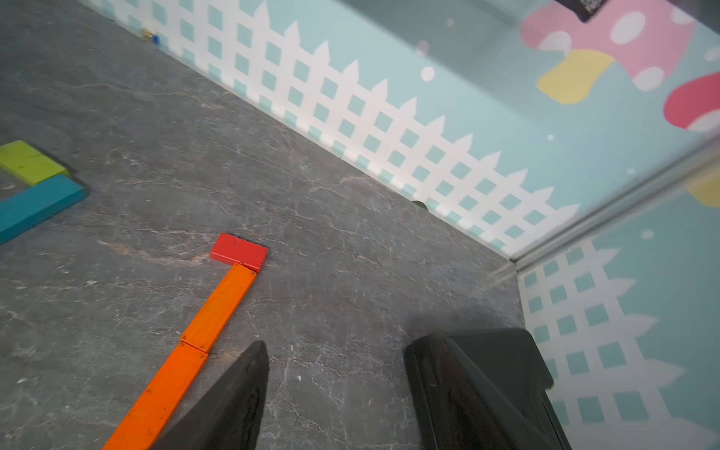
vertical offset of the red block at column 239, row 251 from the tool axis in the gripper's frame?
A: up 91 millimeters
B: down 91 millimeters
B
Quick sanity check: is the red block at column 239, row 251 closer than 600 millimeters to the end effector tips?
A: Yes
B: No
A
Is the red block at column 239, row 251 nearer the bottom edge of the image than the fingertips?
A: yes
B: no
B
